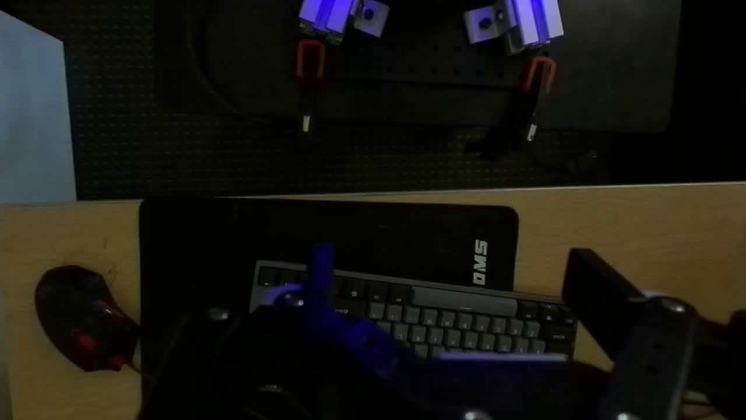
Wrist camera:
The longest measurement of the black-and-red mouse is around twelve centimetres.
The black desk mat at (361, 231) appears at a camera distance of forty-six centimetres.
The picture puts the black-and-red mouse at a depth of forty-one centimetres.
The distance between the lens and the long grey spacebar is forty-five centimetres.
